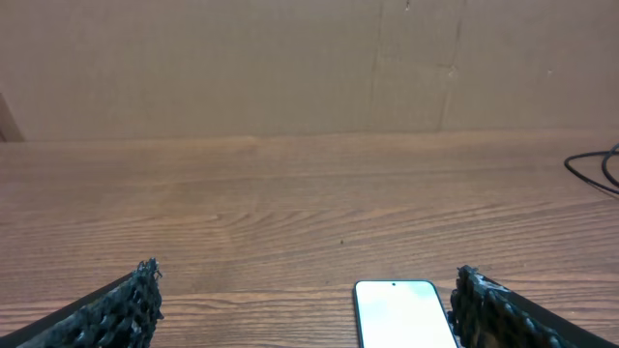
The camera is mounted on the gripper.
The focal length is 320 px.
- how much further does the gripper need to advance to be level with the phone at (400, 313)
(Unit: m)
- 0.122 meters more.
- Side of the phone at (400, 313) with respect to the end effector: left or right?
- I'm going with right.
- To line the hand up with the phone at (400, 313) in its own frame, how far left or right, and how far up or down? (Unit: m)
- It's 0.080 meters right and 0.158 meters down.
